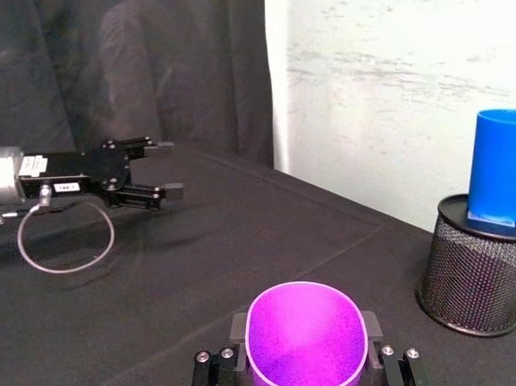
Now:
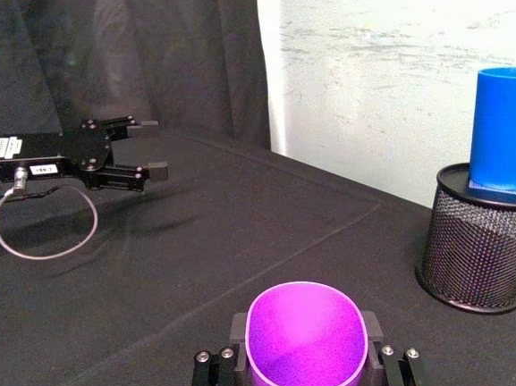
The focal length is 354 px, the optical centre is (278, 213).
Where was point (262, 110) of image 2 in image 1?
[267, 127]
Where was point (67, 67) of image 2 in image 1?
[81, 82]
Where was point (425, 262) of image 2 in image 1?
[425, 286]
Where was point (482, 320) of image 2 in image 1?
[478, 343]
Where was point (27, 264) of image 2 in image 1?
[44, 277]
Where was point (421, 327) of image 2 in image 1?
[421, 348]
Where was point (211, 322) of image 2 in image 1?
[223, 338]
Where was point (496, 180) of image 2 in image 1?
[493, 211]
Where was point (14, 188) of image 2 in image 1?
[40, 205]
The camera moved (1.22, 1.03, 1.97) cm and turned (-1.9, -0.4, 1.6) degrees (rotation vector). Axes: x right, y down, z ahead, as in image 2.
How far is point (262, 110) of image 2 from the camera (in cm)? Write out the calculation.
In image 1: (267, 127)
Lens distortion: small
Without the rotation = (267, 127) rotated by (1.9, 0.4, -1.6) degrees = (267, 115)
Parallax in x = 267 - 262 = 5 px, too small to triangulate
Depth: about 96.3 cm
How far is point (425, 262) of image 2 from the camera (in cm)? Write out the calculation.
In image 1: (425, 286)
Lens distortion: small
Without the rotation = (425, 286) rotated by (1.9, 0.4, -1.6) degrees = (429, 270)
Parallax in y = 270 - 262 = 8 px, too small to triangulate
Depth: about 31.1 cm
